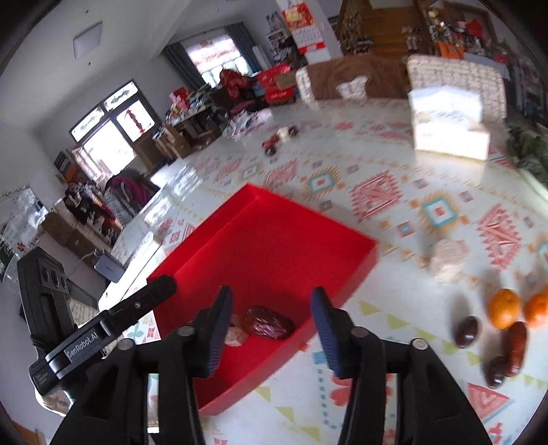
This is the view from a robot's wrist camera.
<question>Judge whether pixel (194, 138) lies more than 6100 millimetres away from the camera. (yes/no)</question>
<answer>no</answer>
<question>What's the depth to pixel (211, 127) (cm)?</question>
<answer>~353.4 centimetres</answer>
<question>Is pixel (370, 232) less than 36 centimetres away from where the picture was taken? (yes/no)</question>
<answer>yes</answer>
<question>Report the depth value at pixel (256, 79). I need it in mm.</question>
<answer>~2961 millimetres</answer>
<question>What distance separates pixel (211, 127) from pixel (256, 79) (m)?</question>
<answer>~1.248 metres</answer>
